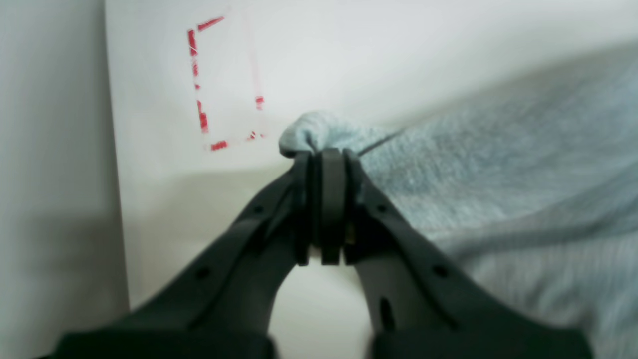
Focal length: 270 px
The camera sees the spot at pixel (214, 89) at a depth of 31 cm.
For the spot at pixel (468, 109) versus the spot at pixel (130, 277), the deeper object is the spot at pixel (130, 277).
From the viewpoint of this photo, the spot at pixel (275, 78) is 28 cm away.
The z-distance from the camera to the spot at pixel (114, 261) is 36 cm.
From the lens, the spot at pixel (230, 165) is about 29 cm away.
